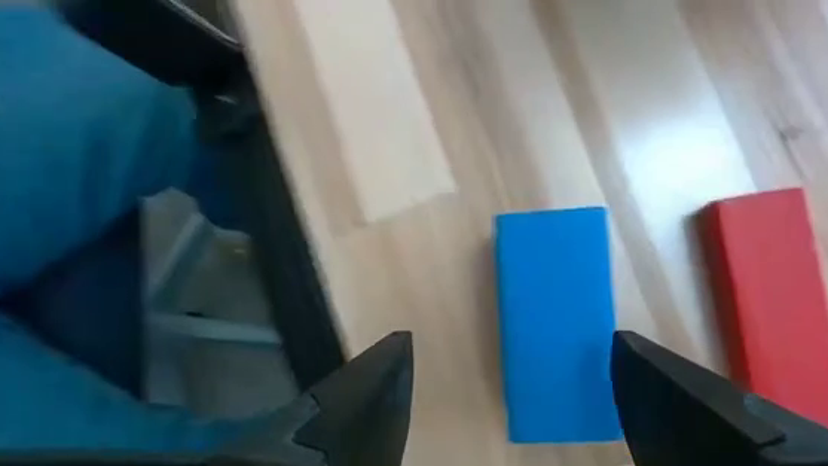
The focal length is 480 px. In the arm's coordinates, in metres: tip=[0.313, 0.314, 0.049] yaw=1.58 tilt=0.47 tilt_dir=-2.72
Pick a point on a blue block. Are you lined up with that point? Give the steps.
Blue block: at (552, 244)
Spot straight below the gripper: (519, 344)
Offset right in the picture ≈ 0.009 m
Offset up in the picture ≈ 0.027 m
Picture right, in the arm's axes = (cos(yaw), sin(yaw)) = (cos(1.58), sin(1.58)) = (-0.009, 1.000)
Picture up, in the arm's axes = (-sin(yaw), cos(yaw)) = (-1.000, -0.009)
Move = offset right * picture right + offset up * picture up = 0.009 * (-0.009, 1.000) + 0.027 * (-1.000, -0.009) = (-0.027, 0.009) m
New position = tip + move = (0.313, 0.314) + (-0.027, 0.009) = (0.286, 0.323) m
Length of the move = sqrt((-0.027)^2 + 0.009^2) = 0.028 m
Lined up (within 0.02 m)? 0.028 >= 0.02, so no
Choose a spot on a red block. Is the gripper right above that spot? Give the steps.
Red block: at (773, 310)
Spot straight below the gripper: (519, 344)
Offset right in the picture ≈ 0.069 m
Offset up in the picture ≈ 0.009 m
Picture right, in the arm's axes = (cos(yaw), sin(yaw)) = (cos(1.58), sin(1.58)) = (-0.009, 1.000)
Picture up, in the arm's axes = (-sin(yaw), cos(yaw)) = (-1.000, -0.009)
Move = offset right * picture right + offset up * picture up = 0.069 * (-0.009, 1.000) + 0.009 * (-1.000, -0.009) = (-0.010, 0.069) m
New position = tip + move = (0.313, 0.314) + (-0.010, 0.069) = (0.303, 0.383) m
Length of the move = sqrt((-0.010)^2 + 0.069^2) = 0.070 m
Lined up (within 0.02 m)? 0.070 >= 0.02, so no
